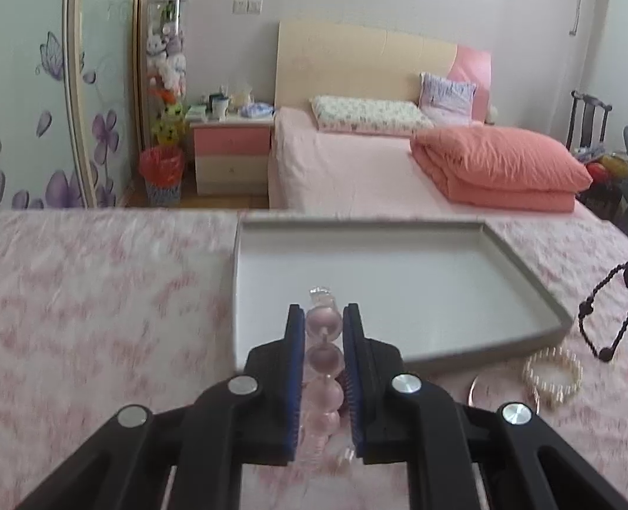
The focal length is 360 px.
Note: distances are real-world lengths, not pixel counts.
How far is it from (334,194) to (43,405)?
1.122 m

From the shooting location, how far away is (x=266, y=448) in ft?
0.208

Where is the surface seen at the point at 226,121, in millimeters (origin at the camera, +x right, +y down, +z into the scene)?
(-489, -729, 1853)

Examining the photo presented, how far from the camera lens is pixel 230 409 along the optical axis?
0.068 meters

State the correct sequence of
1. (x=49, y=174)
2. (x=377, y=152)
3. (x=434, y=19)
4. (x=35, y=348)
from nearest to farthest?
1. (x=35, y=348)
2. (x=49, y=174)
3. (x=377, y=152)
4. (x=434, y=19)

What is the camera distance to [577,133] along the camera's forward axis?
2.109 m

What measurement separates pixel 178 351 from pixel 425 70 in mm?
2347

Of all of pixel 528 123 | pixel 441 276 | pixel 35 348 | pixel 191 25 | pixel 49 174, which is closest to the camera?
pixel 35 348

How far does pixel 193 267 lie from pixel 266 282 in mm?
86

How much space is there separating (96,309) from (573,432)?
18.10 inches

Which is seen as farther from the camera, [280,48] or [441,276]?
[280,48]

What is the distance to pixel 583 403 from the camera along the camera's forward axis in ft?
0.822

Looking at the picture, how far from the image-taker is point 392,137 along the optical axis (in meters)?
1.832

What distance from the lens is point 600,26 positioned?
186.5 centimetres

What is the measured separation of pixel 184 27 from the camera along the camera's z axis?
176.7cm

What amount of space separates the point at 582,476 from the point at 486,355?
0.263 meters

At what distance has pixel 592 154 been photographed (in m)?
1.916

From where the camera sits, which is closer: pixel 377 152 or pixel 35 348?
pixel 35 348

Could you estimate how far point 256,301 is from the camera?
0.344m

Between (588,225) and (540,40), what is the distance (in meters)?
2.513

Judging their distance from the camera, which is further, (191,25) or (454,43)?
(454,43)

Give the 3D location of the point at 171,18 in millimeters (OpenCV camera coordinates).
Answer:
(-814, -1301, 1585)

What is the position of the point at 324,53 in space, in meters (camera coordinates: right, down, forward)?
(0.060, -1.213, 1.945)
